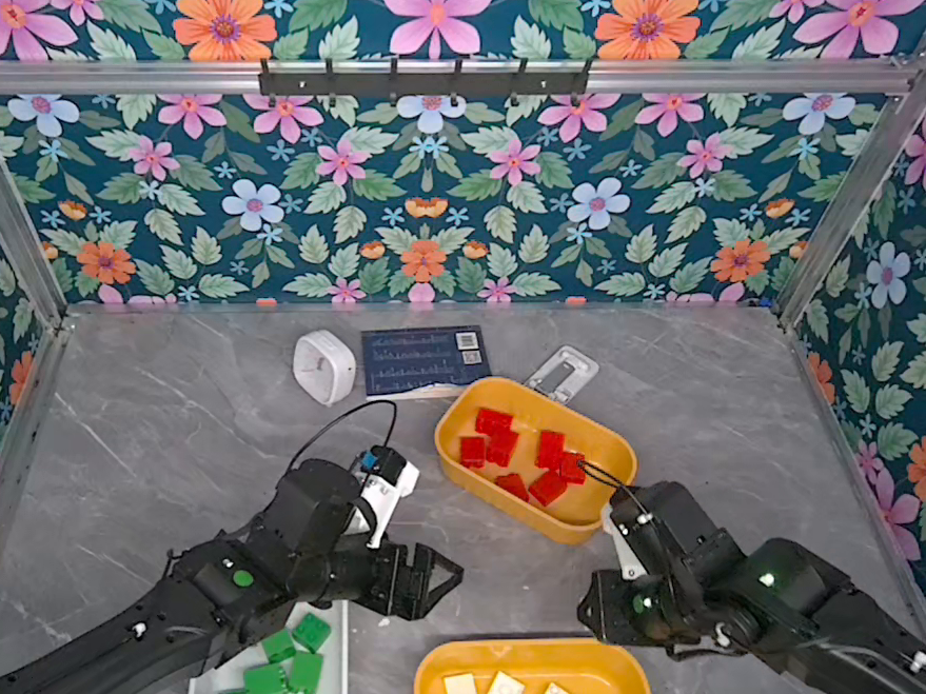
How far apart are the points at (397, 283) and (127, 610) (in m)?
0.784
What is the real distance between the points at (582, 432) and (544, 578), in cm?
20.0
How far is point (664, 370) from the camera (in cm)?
114.5
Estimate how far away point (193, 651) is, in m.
0.536
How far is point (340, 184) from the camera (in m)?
1.089
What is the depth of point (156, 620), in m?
0.534
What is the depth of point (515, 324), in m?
1.205
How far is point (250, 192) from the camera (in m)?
1.100
